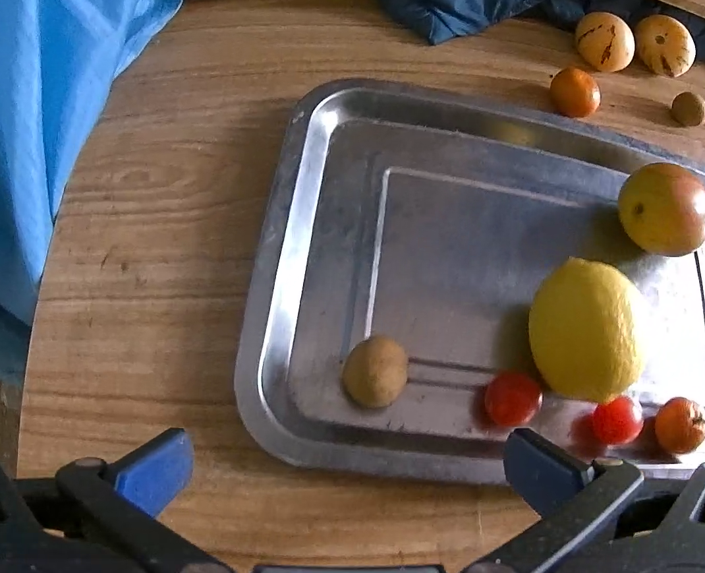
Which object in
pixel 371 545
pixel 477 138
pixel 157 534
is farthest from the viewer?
pixel 477 138

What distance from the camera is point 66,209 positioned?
23.4 centimetres

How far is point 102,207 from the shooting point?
235 mm

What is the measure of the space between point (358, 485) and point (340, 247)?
0.361 feet

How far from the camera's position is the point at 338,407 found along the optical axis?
206 mm

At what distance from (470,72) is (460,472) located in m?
0.239

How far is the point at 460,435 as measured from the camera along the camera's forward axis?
20.4 centimetres

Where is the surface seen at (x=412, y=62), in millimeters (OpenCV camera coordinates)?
(38, -143, 287)

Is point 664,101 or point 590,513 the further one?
point 664,101

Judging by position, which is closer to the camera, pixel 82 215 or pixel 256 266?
pixel 256 266

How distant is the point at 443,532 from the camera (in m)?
0.187

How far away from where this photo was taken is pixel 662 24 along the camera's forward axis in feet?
0.905

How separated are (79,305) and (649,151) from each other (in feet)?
1.100

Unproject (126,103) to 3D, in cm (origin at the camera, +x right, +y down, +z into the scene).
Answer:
(-13.9, -11.5, 26.4)

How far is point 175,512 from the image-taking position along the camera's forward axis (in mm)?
183

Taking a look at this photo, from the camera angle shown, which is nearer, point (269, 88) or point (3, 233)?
point (3, 233)

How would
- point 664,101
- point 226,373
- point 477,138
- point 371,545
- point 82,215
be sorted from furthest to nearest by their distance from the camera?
point 664,101, point 477,138, point 82,215, point 226,373, point 371,545

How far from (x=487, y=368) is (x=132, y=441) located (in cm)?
16.4

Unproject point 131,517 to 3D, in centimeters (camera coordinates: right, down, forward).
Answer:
(-3.8, 3.9, 7.0)

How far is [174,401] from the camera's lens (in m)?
0.201

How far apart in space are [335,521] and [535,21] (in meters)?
0.361

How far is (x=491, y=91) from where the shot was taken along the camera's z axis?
282 mm

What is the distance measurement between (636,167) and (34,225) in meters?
0.343
